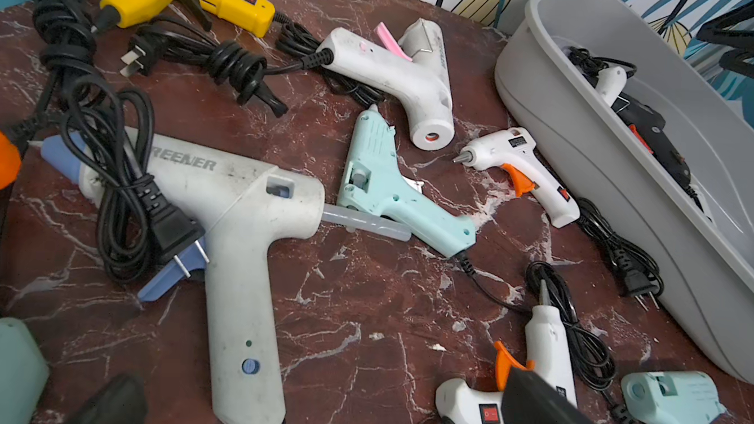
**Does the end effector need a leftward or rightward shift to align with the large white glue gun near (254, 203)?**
left

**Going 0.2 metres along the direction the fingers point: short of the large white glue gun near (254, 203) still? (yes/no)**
no

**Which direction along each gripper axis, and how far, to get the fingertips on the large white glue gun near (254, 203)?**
0.041 metres left; 0.030 metres down; 0.132 metres forward

